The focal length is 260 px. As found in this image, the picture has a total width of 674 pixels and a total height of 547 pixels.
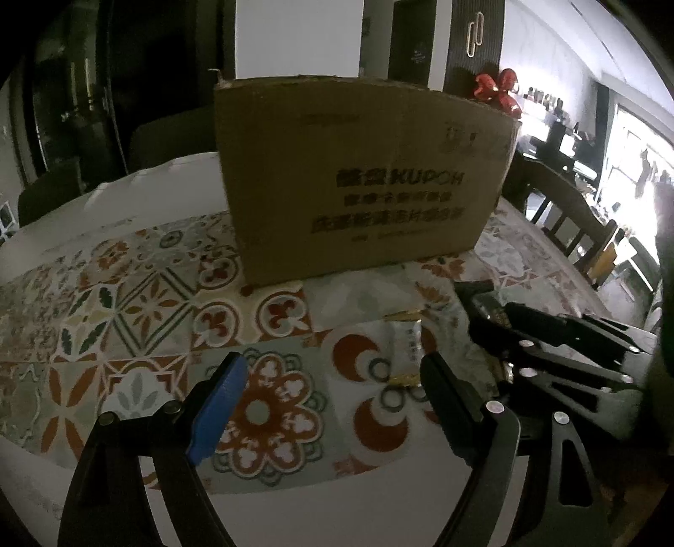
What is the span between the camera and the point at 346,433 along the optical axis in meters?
0.132

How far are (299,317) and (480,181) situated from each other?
18.2 centimetres

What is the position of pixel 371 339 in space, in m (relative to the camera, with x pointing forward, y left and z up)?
(0.177, -0.026, -0.037)

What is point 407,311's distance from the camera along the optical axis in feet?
0.638

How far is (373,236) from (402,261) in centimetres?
4.9

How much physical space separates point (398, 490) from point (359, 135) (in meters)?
0.202

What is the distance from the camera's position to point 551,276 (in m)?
0.236

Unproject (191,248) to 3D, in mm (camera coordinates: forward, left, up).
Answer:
(237, 148, 39)

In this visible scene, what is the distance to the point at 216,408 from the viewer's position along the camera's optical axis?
7.8cm

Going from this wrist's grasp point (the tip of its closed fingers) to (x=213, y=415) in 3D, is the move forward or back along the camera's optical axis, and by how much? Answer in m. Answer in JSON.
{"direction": "back", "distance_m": 0.055}

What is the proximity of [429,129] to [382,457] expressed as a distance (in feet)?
0.653

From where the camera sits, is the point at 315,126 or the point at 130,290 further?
the point at 130,290

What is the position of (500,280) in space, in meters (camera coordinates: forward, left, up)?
(0.226, -0.170, 0.006)

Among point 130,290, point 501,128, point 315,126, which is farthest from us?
point 130,290

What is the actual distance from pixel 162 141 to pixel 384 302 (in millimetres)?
606

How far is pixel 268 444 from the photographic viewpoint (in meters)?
0.123

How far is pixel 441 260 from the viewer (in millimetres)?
239

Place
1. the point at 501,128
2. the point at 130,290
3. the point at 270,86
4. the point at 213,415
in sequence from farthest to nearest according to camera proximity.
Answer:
the point at 130,290, the point at 501,128, the point at 270,86, the point at 213,415

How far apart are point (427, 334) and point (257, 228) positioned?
141 millimetres

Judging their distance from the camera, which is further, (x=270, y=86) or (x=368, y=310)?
(x=368, y=310)

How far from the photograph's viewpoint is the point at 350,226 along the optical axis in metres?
0.180

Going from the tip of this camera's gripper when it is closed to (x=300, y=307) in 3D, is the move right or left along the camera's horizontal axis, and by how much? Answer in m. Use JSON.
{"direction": "left", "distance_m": 0.025}

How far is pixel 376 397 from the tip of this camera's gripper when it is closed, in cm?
4.6

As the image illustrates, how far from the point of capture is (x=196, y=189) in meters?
0.334

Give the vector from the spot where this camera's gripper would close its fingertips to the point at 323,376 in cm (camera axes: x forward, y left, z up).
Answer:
(2.6, 0.7, -2.2)

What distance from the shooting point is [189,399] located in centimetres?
7.5

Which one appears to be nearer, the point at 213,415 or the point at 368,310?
the point at 213,415
